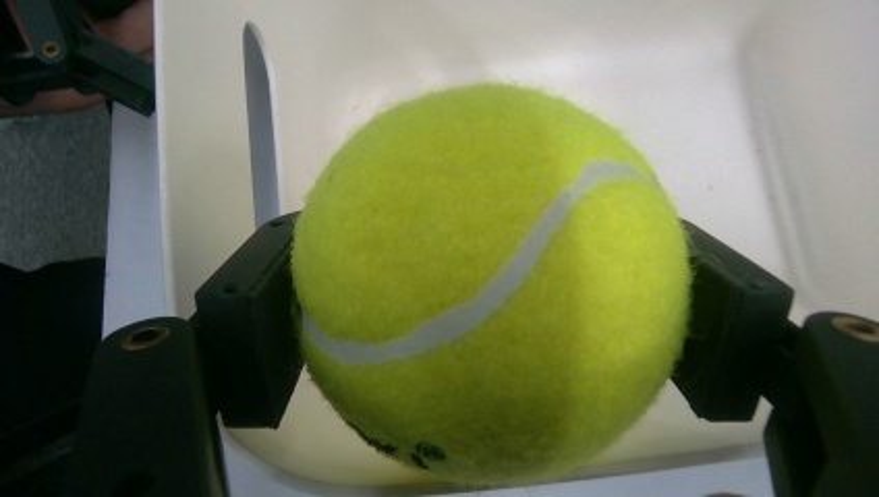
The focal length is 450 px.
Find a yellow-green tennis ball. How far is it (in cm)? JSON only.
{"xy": [492, 270], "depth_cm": 5.6}
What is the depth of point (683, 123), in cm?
23.7
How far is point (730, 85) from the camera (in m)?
0.24
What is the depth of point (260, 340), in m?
0.07
